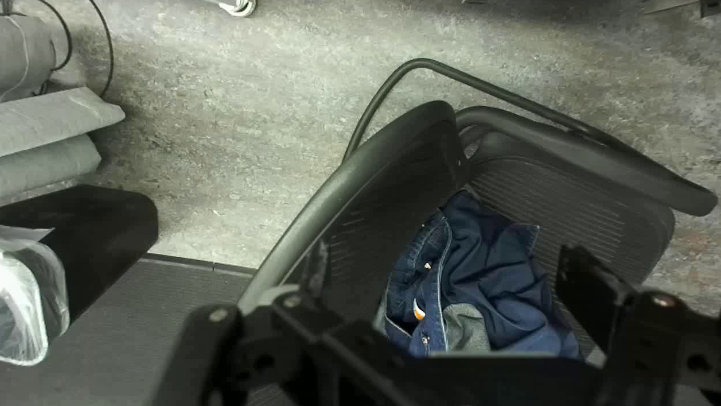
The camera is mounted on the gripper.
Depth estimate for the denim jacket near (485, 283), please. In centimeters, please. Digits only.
65.2
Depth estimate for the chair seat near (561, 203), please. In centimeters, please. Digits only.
75.4
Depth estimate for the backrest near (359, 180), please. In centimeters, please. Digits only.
27.4
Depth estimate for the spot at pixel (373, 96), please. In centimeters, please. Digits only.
117.8
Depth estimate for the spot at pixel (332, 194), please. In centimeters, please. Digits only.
27.3
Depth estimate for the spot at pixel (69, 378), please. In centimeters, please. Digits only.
164.8
